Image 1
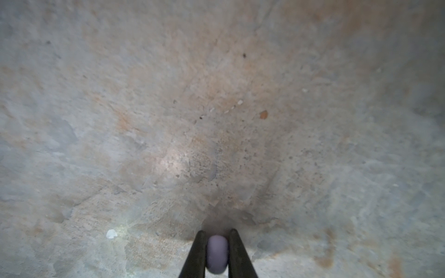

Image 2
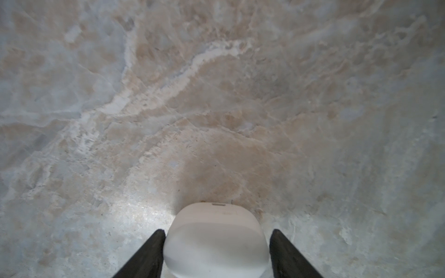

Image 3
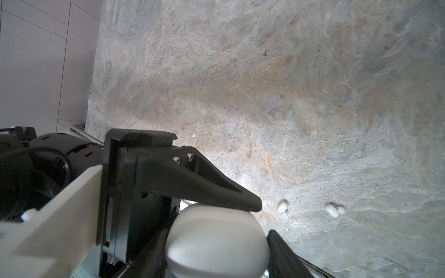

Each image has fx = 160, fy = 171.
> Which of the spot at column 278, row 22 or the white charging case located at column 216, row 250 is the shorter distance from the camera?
The closer one is the white charging case located at column 216, row 250.
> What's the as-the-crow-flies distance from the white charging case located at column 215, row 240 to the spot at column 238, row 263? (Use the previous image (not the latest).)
That's roughly 1.5 cm.
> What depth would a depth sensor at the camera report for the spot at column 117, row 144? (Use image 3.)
Roughly 9.5 cm.
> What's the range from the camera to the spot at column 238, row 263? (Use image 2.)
Roughly 7.8 cm.
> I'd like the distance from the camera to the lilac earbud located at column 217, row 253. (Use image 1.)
The lilac earbud located at column 217, row 253 sits about 8.5 cm away.
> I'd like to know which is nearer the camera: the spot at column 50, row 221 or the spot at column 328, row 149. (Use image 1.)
The closer one is the spot at column 328, row 149.
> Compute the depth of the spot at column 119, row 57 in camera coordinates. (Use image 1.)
About 6.9 cm.
